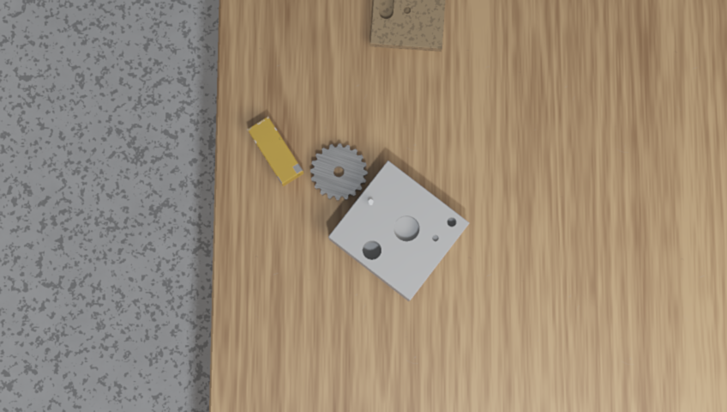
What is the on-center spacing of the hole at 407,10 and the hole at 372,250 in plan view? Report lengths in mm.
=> 234
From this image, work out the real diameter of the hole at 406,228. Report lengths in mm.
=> 24
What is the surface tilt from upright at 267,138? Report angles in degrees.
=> 90
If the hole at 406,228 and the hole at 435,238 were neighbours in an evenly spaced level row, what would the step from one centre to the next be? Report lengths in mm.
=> 28
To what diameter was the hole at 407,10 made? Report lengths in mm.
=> 7
